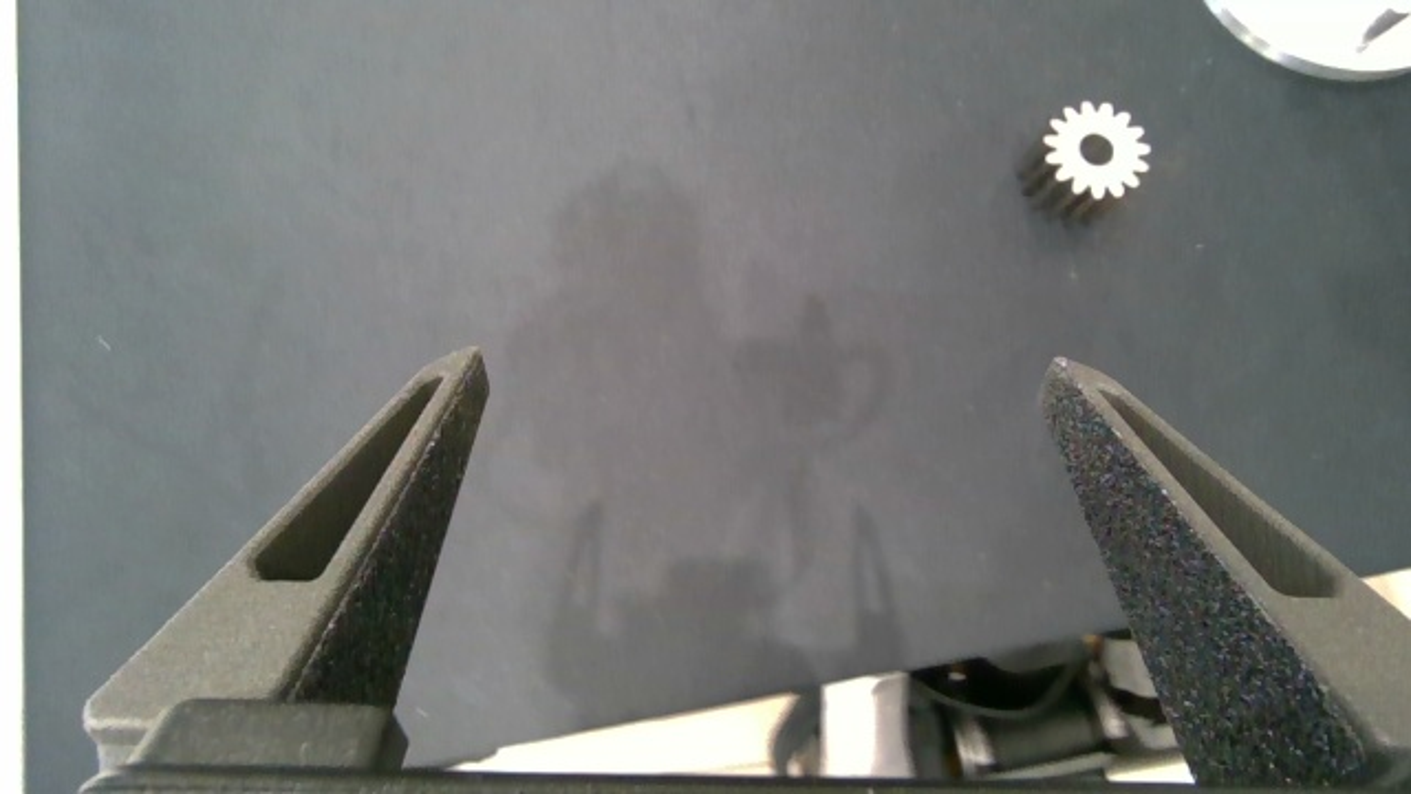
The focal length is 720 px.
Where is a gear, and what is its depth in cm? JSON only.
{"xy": [1085, 164], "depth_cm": 28.5}
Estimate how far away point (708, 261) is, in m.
0.30
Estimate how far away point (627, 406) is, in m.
0.29
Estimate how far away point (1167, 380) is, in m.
0.29
